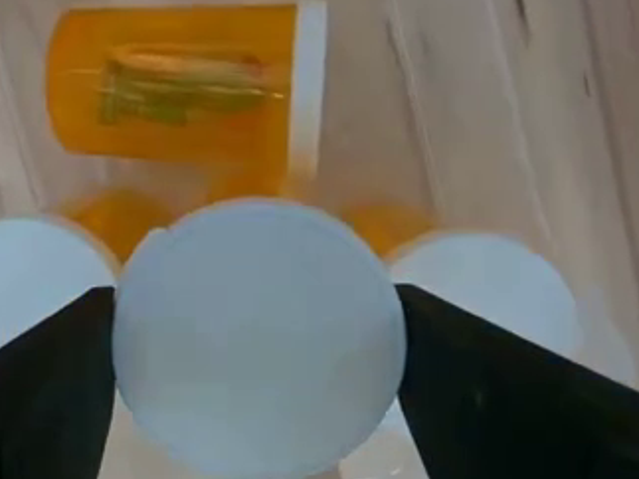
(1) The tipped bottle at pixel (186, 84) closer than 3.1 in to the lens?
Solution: Nope.
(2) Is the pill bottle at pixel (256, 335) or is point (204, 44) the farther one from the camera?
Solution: point (204, 44)
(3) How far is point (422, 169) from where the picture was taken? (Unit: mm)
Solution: 197
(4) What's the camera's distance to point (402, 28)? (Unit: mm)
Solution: 189
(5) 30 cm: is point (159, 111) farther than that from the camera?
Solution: Nope.
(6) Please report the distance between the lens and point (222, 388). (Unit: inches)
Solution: 3.9
